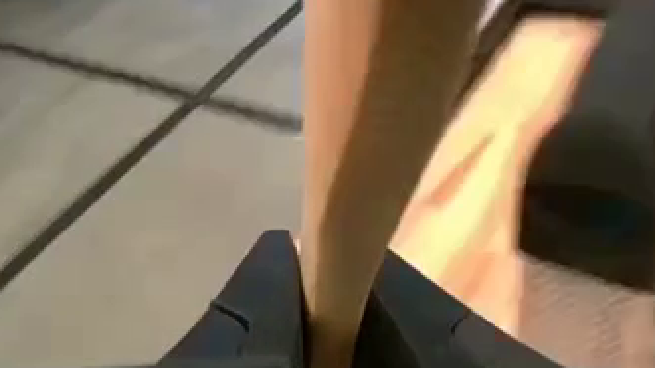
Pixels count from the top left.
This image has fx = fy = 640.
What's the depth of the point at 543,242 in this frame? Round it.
About 10 inches
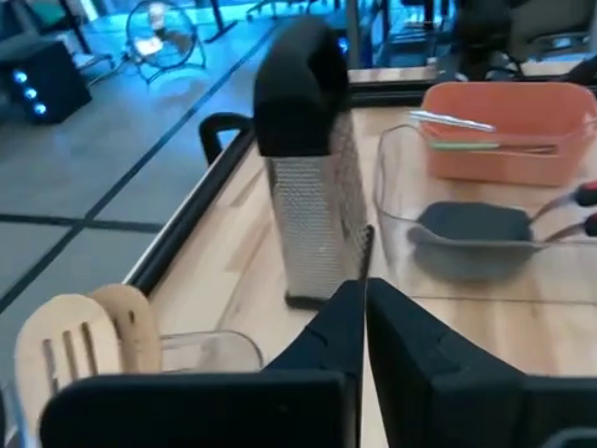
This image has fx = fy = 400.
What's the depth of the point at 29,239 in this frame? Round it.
About 86 inches
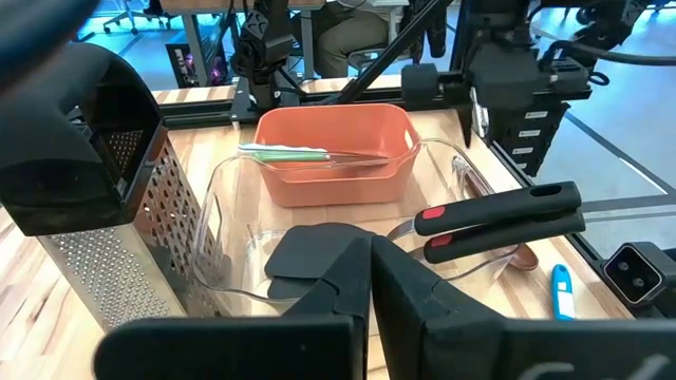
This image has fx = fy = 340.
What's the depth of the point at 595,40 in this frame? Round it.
About 23 inches
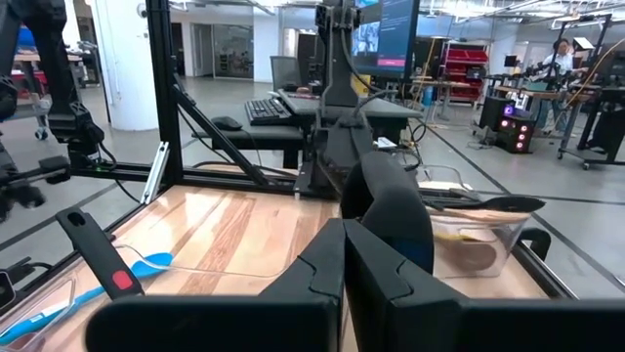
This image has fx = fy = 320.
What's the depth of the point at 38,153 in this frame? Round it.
About 125 inches
